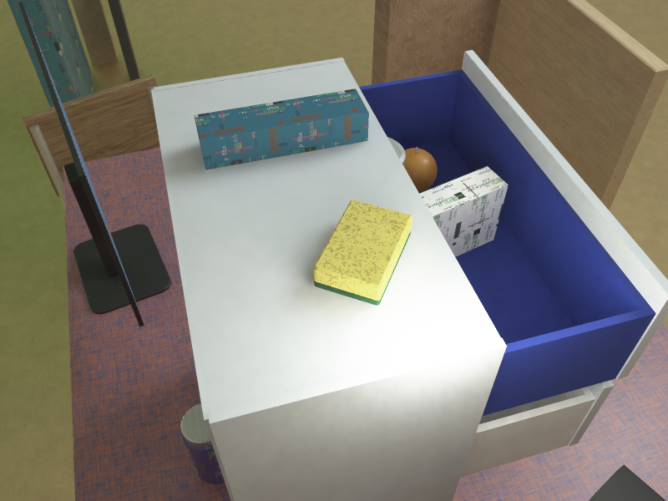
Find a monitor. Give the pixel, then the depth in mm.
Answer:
(127,240), 1405 mm

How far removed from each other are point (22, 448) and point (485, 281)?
1895 mm

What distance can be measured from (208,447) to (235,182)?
486 millimetres

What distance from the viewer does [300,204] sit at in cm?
61.0

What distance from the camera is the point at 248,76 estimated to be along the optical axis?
76.5cm

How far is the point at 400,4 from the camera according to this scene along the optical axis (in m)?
2.21

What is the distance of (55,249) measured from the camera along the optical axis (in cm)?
266.4

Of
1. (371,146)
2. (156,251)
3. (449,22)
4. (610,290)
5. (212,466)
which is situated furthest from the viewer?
(449,22)

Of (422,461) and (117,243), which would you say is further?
(117,243)

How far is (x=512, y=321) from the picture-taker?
0.69 metres

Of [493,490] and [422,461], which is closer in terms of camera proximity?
[422,461]

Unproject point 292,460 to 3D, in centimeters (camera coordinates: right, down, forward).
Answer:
(-3.6, 18.1, 53.6)

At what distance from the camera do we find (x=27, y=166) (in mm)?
3037

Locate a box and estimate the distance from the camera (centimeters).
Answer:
(281, 128), 63.3 centimeters

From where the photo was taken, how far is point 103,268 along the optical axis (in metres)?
1.35

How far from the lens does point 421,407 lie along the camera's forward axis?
532 mm

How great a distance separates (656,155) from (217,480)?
2.84 m

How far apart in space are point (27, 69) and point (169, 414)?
321.3 centimetres

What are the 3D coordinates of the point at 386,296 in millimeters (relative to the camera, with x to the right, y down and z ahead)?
(45, 40, 532)
